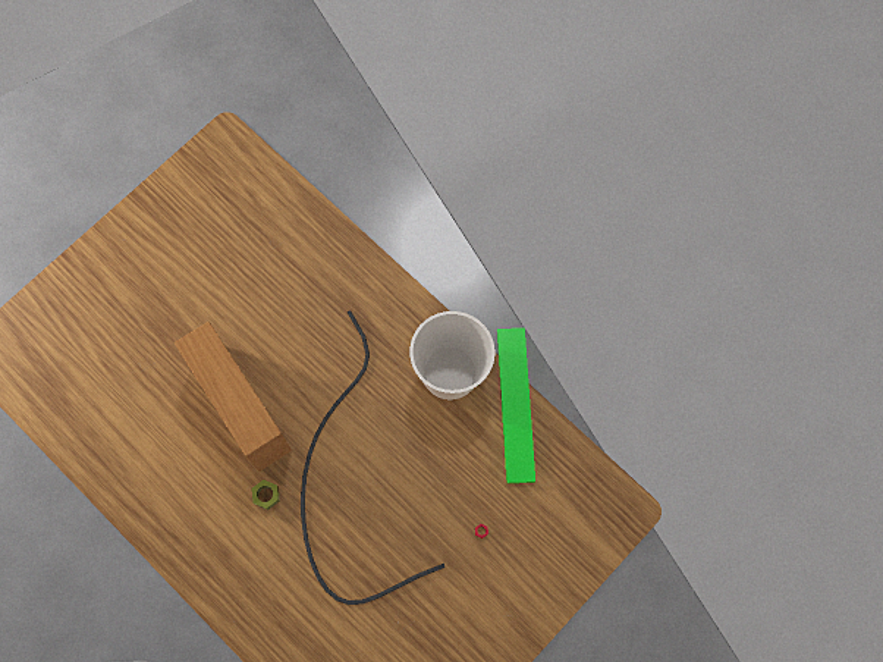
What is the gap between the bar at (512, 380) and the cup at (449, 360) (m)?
0.02
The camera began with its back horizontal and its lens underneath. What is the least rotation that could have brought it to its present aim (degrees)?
17
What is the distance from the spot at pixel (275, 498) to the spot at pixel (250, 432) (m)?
0.09
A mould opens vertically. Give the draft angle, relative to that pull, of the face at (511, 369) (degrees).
90
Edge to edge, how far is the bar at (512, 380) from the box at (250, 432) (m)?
0.22
